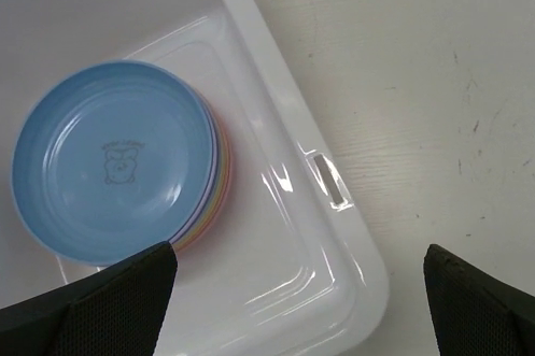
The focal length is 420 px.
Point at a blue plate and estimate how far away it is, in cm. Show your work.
Position in the image: (113, 168)
Edges: (37, 238), (187, 87)
Span in the image = √((187 − 37)² + (238 − 87)²) = 213 px
Real span ≈ 19.8 cm
Depth = focal length × real span / span in the image = 420 × 19.8 / 213 = 39.0 cm
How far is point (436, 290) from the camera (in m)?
0.13
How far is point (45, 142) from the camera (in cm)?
41.3
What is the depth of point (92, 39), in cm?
42.4
